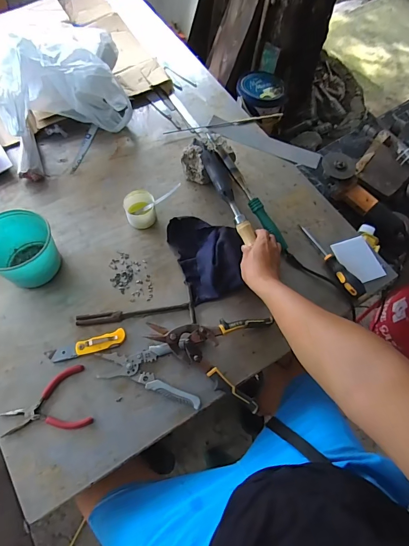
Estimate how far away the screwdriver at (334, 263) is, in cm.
71.7
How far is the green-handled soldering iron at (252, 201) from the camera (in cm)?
74.3
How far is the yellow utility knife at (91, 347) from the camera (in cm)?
62.7
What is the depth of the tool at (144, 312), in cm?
66.6
